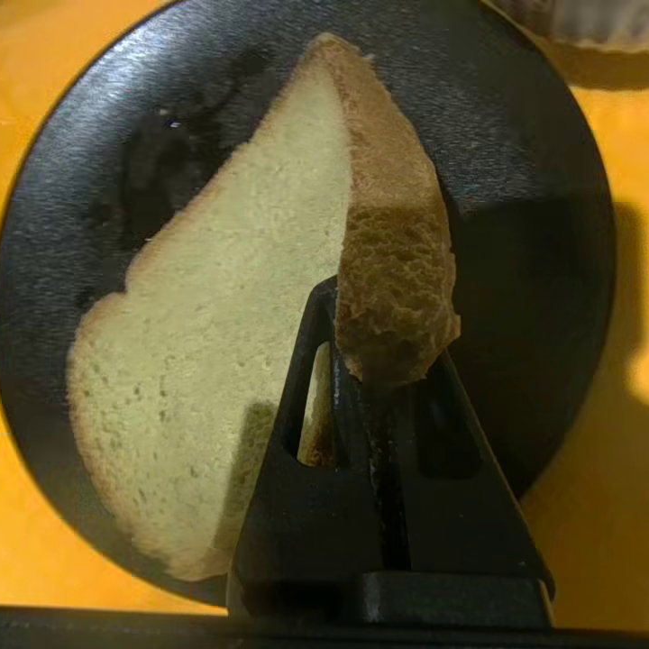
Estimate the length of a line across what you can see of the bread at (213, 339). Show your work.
True size ~ 13.6 cm
Opposite edges: (115, 515), (367, 64)
Size in pixels = sqrt((367 - 115)**2 + (515 - 64)**2) = 517 px
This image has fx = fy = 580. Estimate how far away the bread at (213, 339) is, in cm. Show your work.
Depth = focal length * true size / size in pixels = 580 * 13.6 / 517 = 15.3 cm
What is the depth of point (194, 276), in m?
0.149
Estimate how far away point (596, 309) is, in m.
0.150
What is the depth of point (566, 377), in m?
0.151
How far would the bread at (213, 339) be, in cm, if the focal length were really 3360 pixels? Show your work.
Depth = focal length * true size / size in pixels = 3360 * 13.6 / 517 = 88.4 cm
